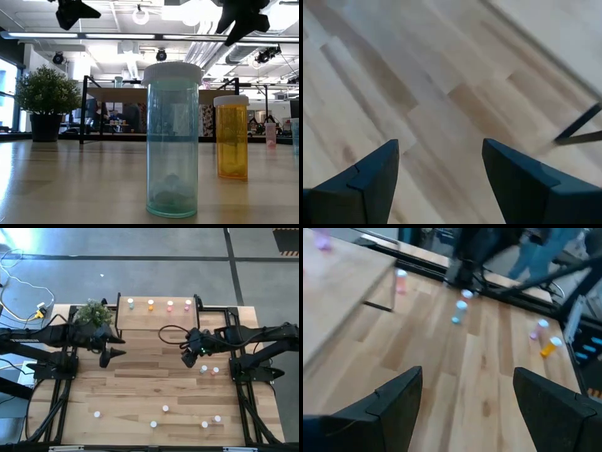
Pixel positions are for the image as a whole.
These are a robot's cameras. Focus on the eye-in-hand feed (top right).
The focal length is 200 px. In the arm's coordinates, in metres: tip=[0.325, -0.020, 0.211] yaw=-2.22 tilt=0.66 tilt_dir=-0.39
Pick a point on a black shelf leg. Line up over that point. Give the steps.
Black shelf leg: pixel (578, 123)
Spot straight below the gripper: (458, 161)
Gap right in the image ≈ 0.183 m
Gap up in the image ≈ 0.056 m
Image right, in the arm's axes = (cos(yaw), sin(yaw)) = (cos(-2.22), sin(-2.22)) = (-0.605, -0.797)
Image up, in the arm's axes = (-sin(yaw), cos(yaw)) = (0.797, -0.605)
Move = gap right × image right + gap up × image up = 0.183 × (-0.605, -0.797) + 0.056 × (0.797, -0.605) = (-0.066, -0.180) m
New position = tip + move = (0.325, -0.020) + (-0.066, -0.180) = (0.259, -0.200) m
Distance to move = √((-0.066)² + (-0.180)²) = 0.192 m
Lined up already (within 0.02 m)? 0.192 ≥ 0.02, so no
